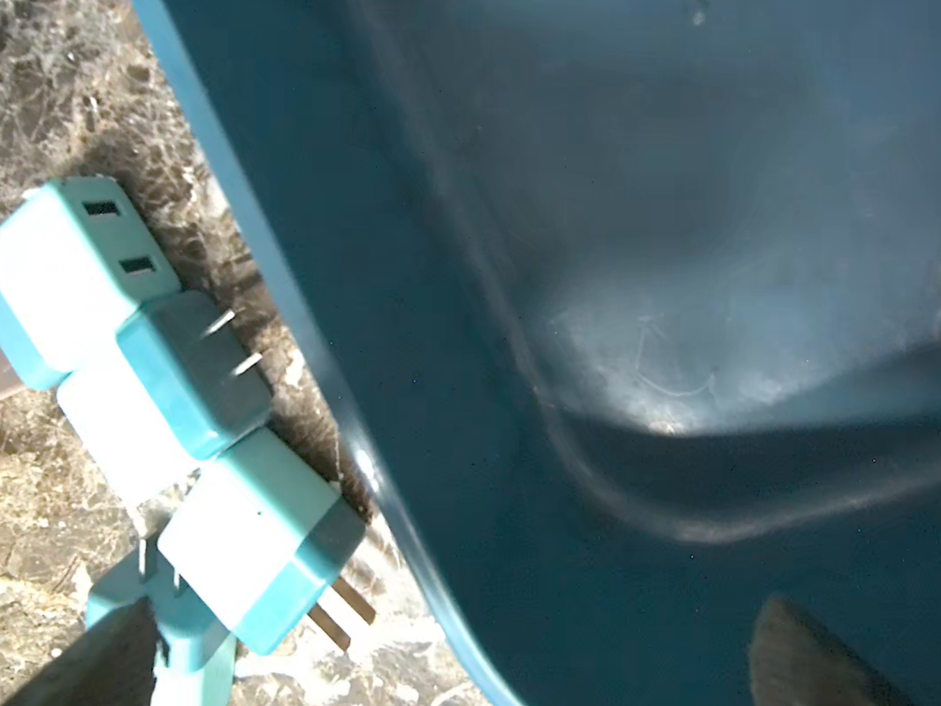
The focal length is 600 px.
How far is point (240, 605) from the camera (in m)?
0.166
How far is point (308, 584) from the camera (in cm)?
15.8
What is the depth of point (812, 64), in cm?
12.6
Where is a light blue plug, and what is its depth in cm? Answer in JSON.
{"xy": [67, 268], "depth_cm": 16.0}
